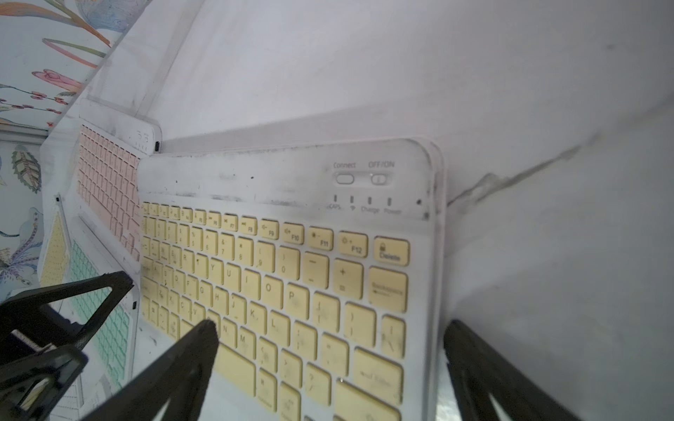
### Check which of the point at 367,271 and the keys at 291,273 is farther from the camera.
keys at 291,273

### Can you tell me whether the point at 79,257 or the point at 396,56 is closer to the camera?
point at 396,56

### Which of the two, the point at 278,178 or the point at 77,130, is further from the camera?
point at 77,130

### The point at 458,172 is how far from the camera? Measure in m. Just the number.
0.095

